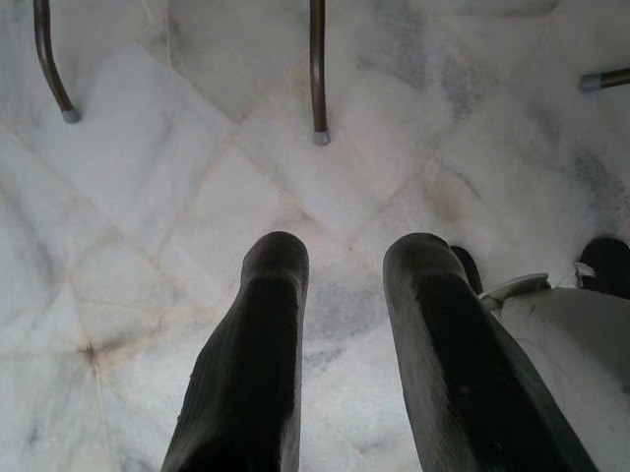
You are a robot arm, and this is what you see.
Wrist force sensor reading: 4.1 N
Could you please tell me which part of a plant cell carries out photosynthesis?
The chloroplast
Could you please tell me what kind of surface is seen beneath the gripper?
It is a pale, marble-like tiled floor with grey and brownish veining.
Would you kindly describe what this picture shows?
Two dark gripper fingers point out over a pale marble-like floor, with thin metal legs with grey tips near the top and a pale rounded object and dark shapes at the right.
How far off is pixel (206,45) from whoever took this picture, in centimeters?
About 65.0 centimetres.
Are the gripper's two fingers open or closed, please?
Open, held apart
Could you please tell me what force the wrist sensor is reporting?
The wrist sensor is reporting a force of 4.1 N.
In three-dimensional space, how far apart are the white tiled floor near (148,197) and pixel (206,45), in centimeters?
About 26.7 centimetres.
